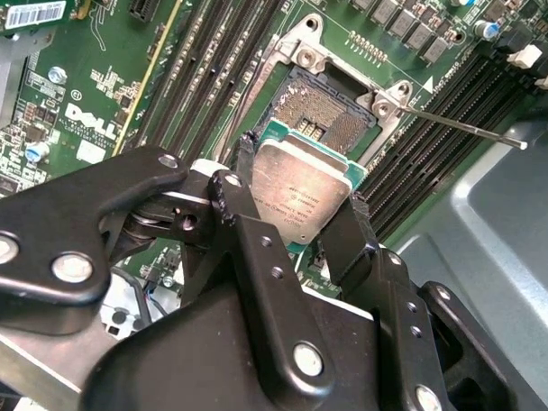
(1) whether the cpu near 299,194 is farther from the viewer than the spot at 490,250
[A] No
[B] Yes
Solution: A
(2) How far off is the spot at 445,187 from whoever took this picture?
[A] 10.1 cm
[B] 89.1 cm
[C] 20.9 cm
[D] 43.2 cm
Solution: C
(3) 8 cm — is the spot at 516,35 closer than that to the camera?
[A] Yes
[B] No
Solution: B
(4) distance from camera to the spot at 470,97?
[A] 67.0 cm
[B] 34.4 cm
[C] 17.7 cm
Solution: C
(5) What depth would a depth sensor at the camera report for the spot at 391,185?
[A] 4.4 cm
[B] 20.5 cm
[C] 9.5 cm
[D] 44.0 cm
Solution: B
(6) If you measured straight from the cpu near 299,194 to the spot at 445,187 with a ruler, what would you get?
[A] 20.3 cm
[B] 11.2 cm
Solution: B
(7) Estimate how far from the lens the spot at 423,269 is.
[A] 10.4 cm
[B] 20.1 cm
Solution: B
